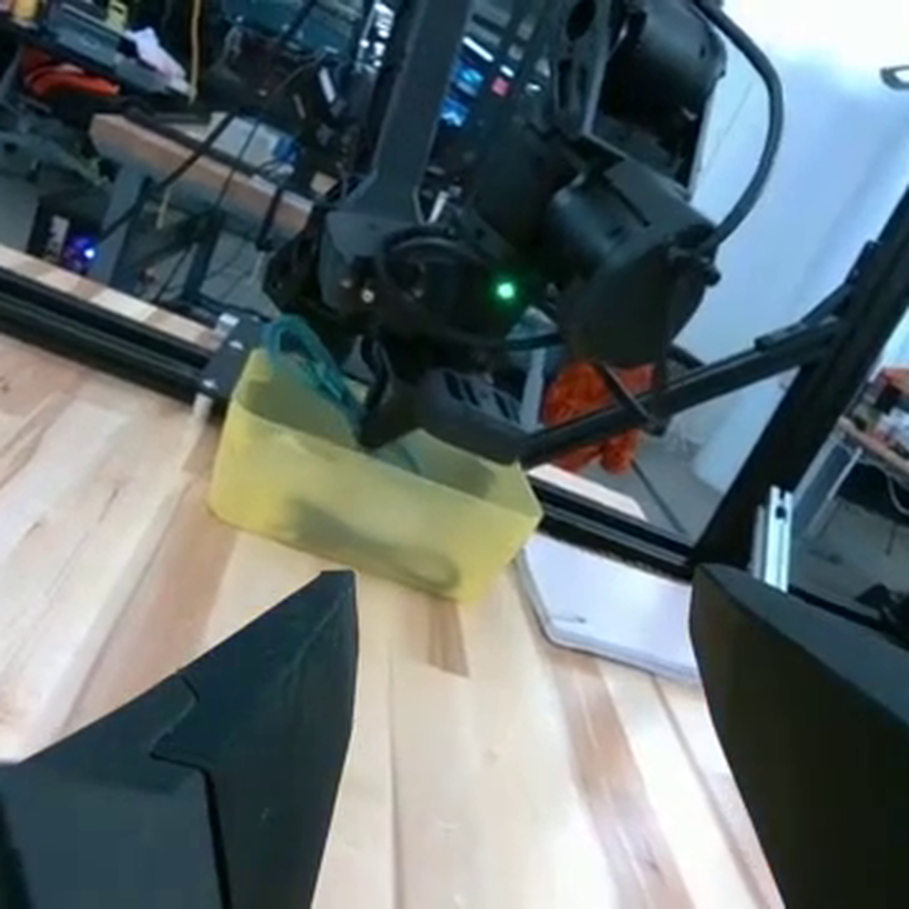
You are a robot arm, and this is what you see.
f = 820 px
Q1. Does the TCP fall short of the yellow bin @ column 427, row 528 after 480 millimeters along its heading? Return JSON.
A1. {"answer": false}

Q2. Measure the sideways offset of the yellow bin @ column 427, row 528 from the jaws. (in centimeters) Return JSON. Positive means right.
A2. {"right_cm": -2.4}

